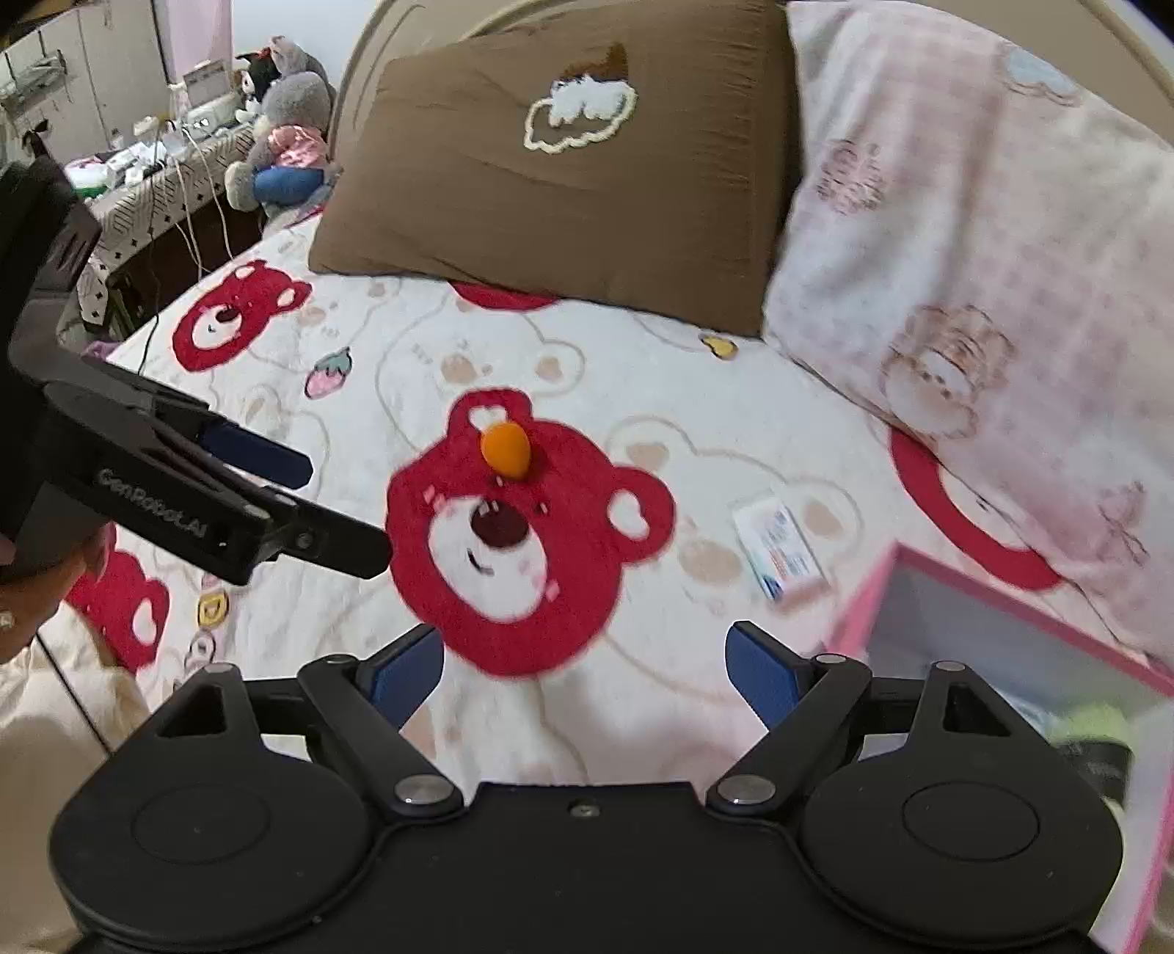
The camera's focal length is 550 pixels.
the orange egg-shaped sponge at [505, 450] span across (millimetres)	42
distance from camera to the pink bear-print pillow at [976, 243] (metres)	0.303
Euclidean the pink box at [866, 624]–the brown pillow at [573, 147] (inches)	19.6
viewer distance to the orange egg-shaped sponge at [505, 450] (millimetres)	432
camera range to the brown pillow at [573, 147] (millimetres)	463
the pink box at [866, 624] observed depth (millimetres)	245
